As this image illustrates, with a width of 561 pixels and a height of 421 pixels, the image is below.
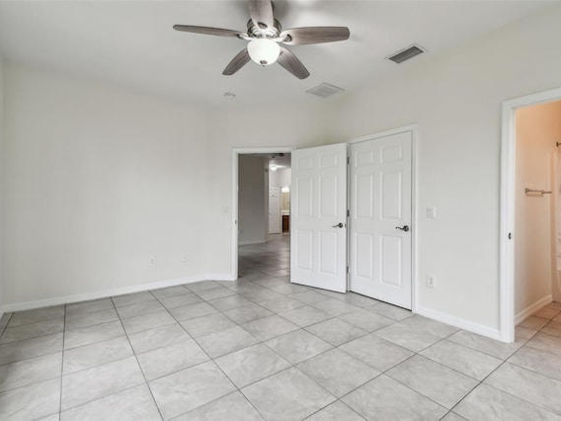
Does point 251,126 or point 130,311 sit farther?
point 251,126

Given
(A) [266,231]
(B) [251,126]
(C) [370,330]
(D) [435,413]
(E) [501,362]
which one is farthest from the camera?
(A) [266,231]

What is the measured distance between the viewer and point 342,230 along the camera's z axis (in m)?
3.84

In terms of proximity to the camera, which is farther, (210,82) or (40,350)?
(210,82)

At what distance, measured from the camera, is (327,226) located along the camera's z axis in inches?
157

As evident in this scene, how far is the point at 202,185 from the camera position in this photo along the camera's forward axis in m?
4.58

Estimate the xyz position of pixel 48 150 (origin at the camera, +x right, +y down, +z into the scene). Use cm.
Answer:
(-275, -71, 347)

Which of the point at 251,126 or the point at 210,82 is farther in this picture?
the point at 251,126

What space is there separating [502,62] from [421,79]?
0.76 m

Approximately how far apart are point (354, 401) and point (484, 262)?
5.93ft

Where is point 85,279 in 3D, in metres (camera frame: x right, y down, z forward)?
(-2.48, 0.87, 3.69)

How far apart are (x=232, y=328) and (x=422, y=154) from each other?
106 inches

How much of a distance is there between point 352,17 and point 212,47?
1.37 metres

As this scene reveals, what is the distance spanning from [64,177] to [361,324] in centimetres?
386

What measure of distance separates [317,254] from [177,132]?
9.19 ft

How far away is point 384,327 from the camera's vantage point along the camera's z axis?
108 inches

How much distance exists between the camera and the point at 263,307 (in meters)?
3.35

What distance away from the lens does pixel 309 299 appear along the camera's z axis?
361cm

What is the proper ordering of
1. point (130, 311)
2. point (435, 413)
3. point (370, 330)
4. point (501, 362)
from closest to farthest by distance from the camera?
point (435, 413) → point (501, 362) → point (370, 330) → point (130, 311)

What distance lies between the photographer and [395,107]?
130 inches

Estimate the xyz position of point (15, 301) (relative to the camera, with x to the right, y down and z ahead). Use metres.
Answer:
(-3.00, 1.04, 3.32)

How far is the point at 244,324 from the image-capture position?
289 cm

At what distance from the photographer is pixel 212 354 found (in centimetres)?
232
